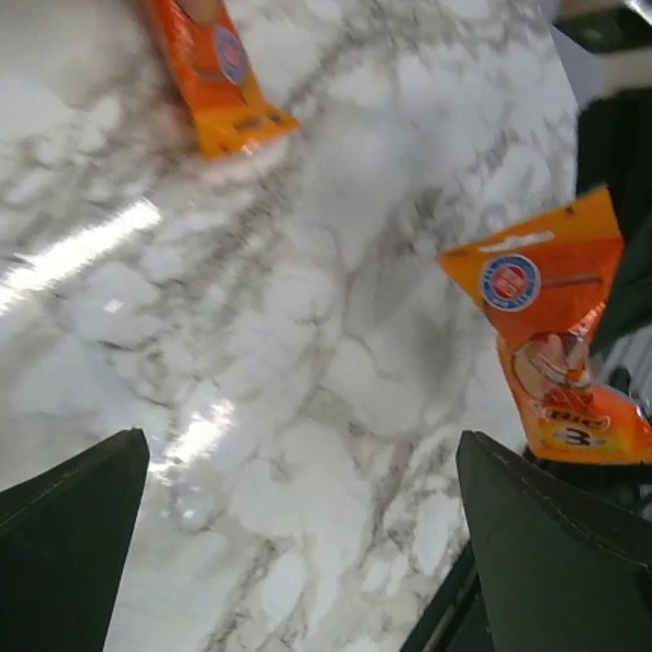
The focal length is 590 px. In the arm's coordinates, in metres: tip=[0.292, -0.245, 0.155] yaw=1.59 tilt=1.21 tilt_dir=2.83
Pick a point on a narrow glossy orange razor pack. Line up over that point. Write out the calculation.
Narrow glossy orange razor pack: at (195, 34)
Where the gripper would land: (100, 468)
Error right in the image ≈ 0.013 m
Error up in the image ≈ 0.200 m
Image right, in the arm's axes = (cos(yaw), sin(yaw)) = (cos(1.59), sin(1.59)) = (-0.019, 1.000)
Image up, in the arm's axes = (-sin(yaw), cos(yaw)) = (-1.000, -0.019)
Move = error right × image right + error up × image up = 0.013 × (-0.019, 1.000) + 0.200 × (-1.000, -0.019) = (-0.200, 0.009) m
Goal = tip + move = (0.292, -0.245) + (-0.200, 0.009) = (0.092, -0.236) m
Length of the move = √((-0.200)² + 0.009²) = 0.200 m
Already lined up (within 0.02 m)? 0.200 ≥ 0.02, so no
